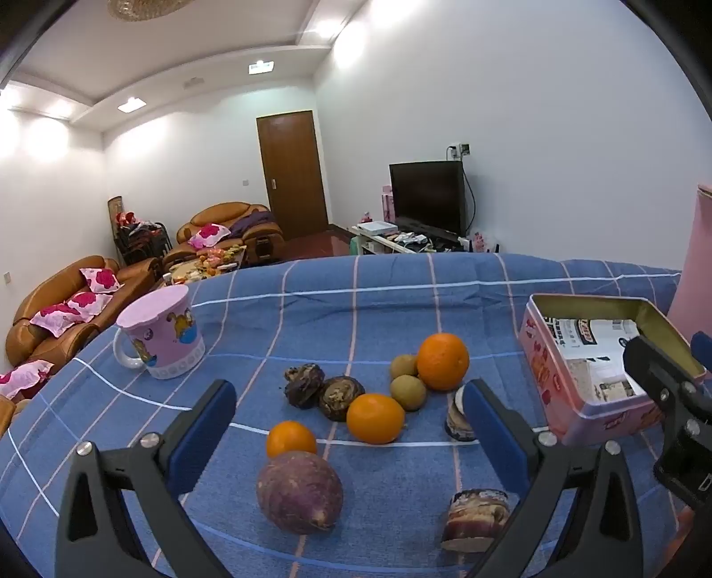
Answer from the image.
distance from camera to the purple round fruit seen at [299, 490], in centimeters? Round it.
11 cm

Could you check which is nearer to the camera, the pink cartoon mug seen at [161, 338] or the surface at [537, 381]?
the surface at [537, 381]

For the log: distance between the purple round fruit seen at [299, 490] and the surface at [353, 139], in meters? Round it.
3.31 m

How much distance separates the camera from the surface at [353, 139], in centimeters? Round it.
275 cm

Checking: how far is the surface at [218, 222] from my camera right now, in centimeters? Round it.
332 cm

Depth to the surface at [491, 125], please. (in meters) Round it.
1.07 m

